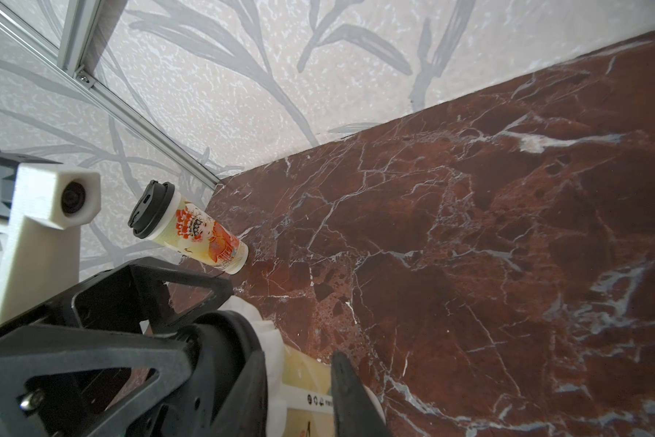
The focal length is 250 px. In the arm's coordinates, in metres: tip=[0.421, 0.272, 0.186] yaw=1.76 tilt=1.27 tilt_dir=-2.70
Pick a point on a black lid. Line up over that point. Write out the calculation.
Black lid: pixel (151, 206)
Where the gripper would land: (432, 410)
Offset right in the image ≈ -0.247 m
Offset up in the image ≈ 0.213 m
Image right, in the arm's axes = (cos(yaw), sin(yaw)) = (cos(1.76), sin(1.76)) = (-0.188, 0.982)
Image up, in the arm's axes = (-sin(yaw), cos(yaw)) = (-0.982, -0.188)
Move = offset right · image right + offset up · image up = -0.247 · (-0.188, 0.982) + 0.213 · (-0.982, -0.188) = (-0.163, -0.283) m
Goal = tip + move = (0.421, 0.272) + (-0.163, -0.283) = (0.258, -0.011) m
Distance to move = √((-0.163)² + (-0.283)²) = 0.327 m
Lined up already (within 0.02 m)? 0.327 ≥ 0.02, so no
